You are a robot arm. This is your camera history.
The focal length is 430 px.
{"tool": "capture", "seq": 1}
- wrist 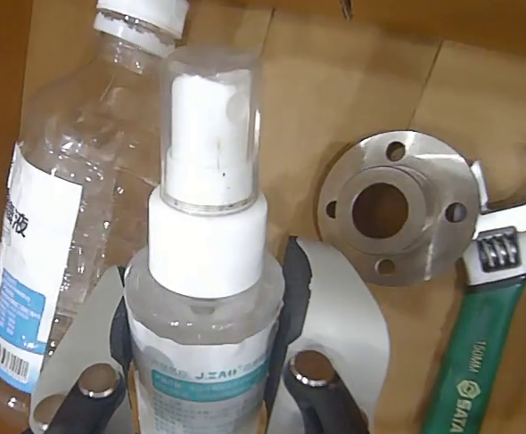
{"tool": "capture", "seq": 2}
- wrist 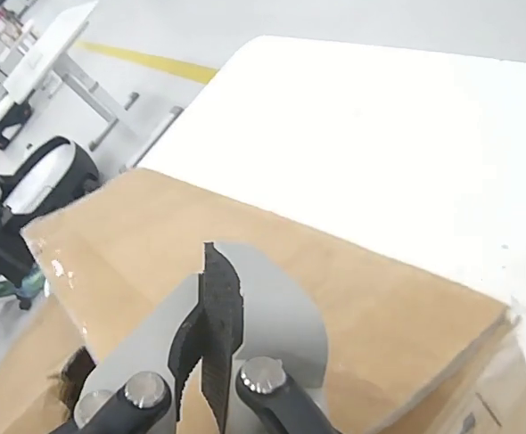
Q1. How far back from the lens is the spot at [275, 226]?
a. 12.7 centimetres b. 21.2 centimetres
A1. b.

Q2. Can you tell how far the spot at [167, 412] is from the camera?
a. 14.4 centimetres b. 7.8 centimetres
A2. b.

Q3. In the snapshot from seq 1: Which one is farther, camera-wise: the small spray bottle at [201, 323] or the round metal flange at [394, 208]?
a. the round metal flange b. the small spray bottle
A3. a.

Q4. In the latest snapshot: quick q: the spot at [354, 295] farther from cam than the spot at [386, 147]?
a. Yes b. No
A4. b.

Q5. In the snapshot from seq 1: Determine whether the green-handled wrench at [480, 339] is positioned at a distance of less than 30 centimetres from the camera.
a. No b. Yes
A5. b.

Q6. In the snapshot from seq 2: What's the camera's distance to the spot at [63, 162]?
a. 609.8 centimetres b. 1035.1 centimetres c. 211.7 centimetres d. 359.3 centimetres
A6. c.

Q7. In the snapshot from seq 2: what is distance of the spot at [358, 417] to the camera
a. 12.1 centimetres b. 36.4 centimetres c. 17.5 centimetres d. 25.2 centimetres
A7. a.

